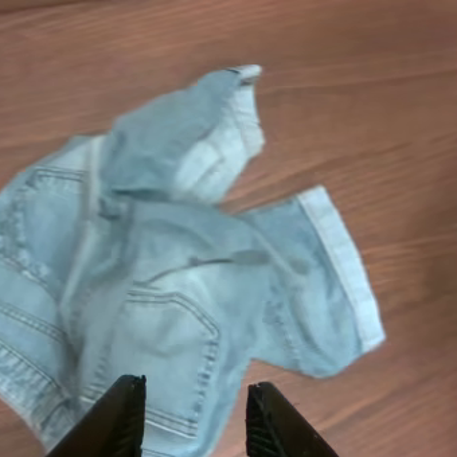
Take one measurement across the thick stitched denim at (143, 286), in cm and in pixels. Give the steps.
Real size ≈ 33.4 cm
Opposite edges: (48, 157), (232, 407)
Apparent size = √((232 - 48)² + (407 - 157)²) = 310 px
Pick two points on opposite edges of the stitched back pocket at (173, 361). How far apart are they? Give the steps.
Real size ≈ 11.0 cm
Opposite edges: (108, 338), (212, 376)
Apparent size = √((212 - 108)² + (376 - 338)²) = 111 px
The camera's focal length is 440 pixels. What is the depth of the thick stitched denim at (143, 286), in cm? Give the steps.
Depth = focal length × real size / apparent size = 440 × 33.4 / 310 = 47.4 cm
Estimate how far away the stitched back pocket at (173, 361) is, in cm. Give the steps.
Depth = focal length × real size / apparent size = 440 × 11.0 / 111 = 43.6 cm
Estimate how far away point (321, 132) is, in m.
0.546
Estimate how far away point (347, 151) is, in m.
0.547
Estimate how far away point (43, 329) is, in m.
0.451
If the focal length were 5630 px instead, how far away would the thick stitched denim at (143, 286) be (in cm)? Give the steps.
Depth = focal length × real size / apparent size = 5630 × 33.4 / 310 = 606.6 cm
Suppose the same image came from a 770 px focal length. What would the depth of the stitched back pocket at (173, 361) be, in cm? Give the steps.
Depth = focal length × real size / apparent size = 770 × 11.0 / 111 = 76.3 cm
